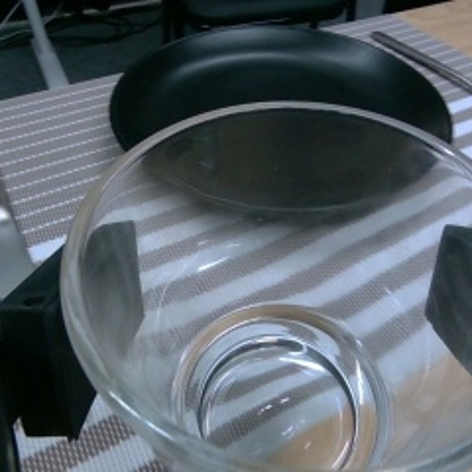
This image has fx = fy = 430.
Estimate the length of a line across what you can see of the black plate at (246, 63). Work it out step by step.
True size: about 20.9 cm
Opposite edges: (114, 89), (426, 81)
Apparent size = sqrt((426 - 114)^2 + (89 - 81)^2) = 312 px
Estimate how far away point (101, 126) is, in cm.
29.2
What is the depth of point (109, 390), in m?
0.06
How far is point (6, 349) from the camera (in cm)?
6.6
